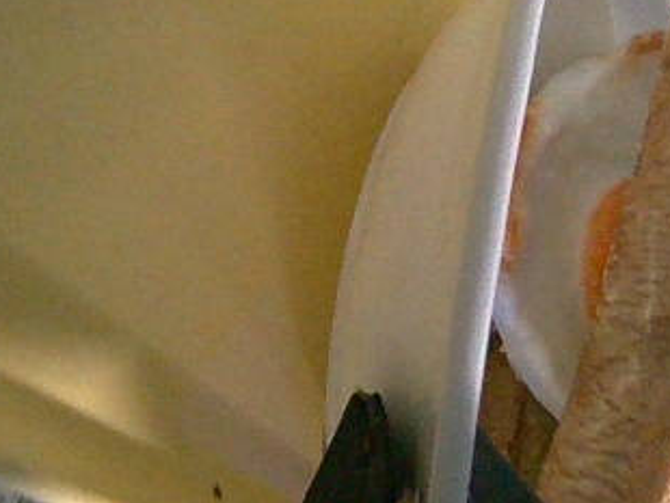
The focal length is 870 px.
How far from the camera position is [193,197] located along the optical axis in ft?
0.413

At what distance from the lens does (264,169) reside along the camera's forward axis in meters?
0.139

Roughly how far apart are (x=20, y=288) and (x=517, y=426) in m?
0.087

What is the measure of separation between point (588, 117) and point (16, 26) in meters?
0.093

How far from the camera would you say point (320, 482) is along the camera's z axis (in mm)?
83

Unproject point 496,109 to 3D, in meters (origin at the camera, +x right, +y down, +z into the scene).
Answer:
(0.014, -0.012, 0.075)

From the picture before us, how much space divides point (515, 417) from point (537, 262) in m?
0.028

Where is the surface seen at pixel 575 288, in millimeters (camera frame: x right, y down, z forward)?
(38, 6, 136)

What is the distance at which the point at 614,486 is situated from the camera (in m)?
0.121

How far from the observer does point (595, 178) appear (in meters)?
0.140

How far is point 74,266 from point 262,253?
0.037m

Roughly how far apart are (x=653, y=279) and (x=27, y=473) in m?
0.087

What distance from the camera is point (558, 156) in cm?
14.5

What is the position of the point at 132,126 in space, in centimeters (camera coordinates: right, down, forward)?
(-2.7, -1.7, 11.5)

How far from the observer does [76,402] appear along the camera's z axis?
0.111m

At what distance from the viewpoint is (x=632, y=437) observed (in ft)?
0.397

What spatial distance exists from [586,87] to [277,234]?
2.34 inches

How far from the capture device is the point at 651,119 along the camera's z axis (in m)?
0.128
